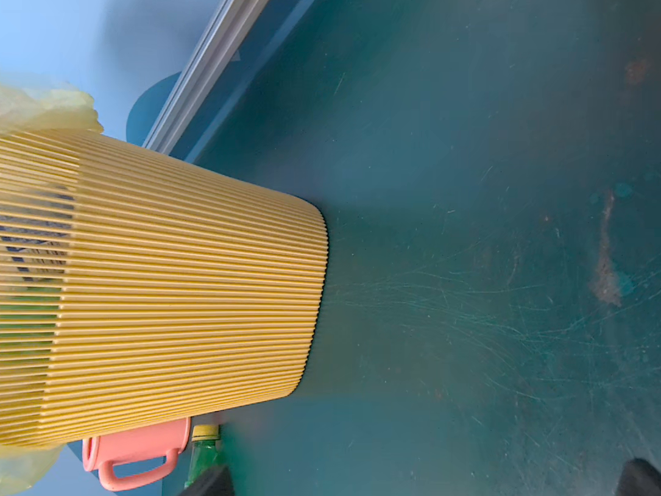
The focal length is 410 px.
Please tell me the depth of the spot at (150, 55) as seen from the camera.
roughly 0.609 m
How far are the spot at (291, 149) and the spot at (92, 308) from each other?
roughly 0.274 m
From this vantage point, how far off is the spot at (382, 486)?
roughly 0.313 m
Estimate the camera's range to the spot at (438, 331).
roughly 0.284 m
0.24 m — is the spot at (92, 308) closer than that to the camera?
no
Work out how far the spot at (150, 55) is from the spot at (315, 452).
roughly 0.519 m
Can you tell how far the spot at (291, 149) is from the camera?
roughly 0.512 m
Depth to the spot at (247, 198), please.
roughly 0.389 m
